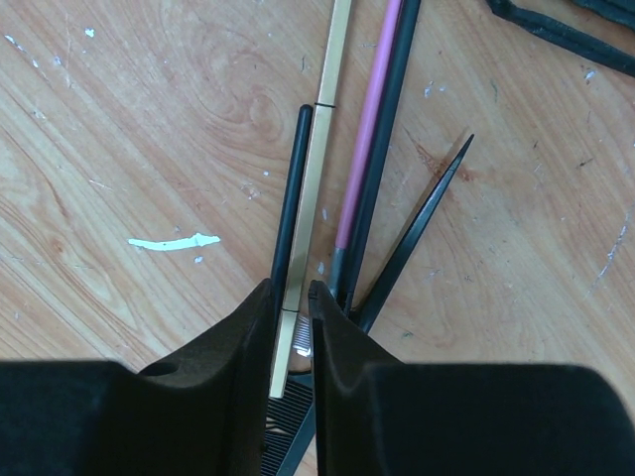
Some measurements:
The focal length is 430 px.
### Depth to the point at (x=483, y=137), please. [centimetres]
14.3

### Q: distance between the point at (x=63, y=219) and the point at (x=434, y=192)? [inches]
5.3

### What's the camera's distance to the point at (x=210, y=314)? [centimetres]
16.7

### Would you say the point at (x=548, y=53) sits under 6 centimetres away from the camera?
no

